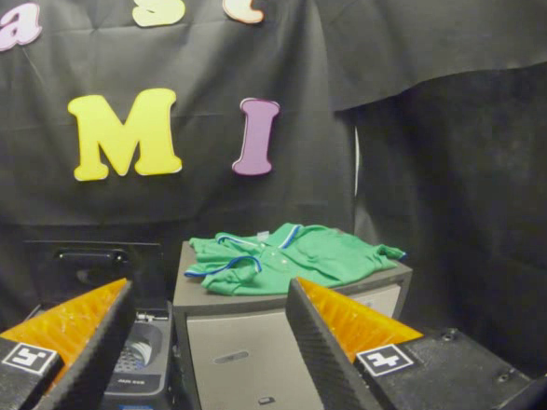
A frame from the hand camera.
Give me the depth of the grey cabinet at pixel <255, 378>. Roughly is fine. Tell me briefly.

44 cm.

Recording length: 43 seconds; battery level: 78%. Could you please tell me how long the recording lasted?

The recording lasted 43 seconds.

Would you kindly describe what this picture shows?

A gripper with two orange-padded fingers faces a green shirt lying on a grey cabinet, with colourful letters on a black backdrop behind it.

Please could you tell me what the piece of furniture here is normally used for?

Storing things.

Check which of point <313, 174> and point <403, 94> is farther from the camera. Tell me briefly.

Looks like point <313, 174>.

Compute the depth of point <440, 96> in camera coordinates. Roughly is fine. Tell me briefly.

Roughly 64 cm from the viewpoint.

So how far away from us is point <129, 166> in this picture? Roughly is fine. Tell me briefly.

87 cm, roughly.

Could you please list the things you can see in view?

I can see a green collared shirt, a grey cabinet, colourful letters, a dark backdrop, a grey and black device, and orange gripper fingers.

